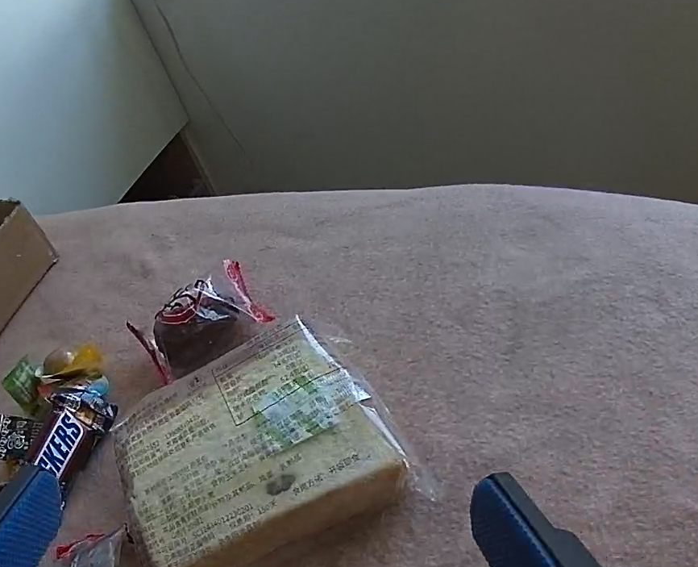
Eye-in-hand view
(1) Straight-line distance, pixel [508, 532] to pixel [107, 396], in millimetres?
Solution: 240
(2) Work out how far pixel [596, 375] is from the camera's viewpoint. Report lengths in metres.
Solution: 0.202
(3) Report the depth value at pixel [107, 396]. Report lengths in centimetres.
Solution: 25.5
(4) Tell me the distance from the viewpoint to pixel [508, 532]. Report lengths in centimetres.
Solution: 8.8
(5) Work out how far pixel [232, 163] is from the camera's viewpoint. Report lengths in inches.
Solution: 33.5
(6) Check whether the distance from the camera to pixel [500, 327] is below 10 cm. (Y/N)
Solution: N.
